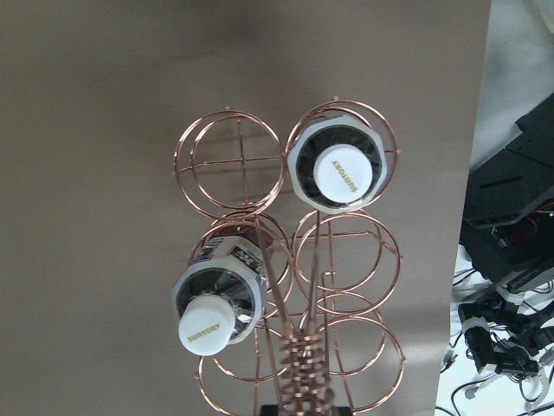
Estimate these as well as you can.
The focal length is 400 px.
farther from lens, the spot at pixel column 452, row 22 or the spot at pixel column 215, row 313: The spot at pixel column 452, row 22
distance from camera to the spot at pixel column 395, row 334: 53 cm
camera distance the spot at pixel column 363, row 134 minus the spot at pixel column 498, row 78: -25 cm
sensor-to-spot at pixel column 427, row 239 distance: 48 cm
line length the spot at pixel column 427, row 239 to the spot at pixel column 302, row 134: 28 cm
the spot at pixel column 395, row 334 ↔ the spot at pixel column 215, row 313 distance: 35 cm
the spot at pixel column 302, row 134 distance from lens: 27 cm
